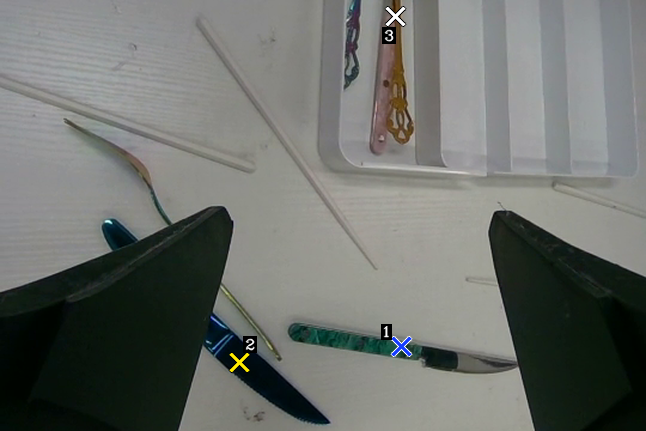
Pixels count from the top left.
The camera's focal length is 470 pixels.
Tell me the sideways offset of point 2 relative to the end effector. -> left: 0.090 m
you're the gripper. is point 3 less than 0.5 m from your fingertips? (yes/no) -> yes
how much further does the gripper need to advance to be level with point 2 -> ~0.017 m
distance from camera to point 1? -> ~0.379 m
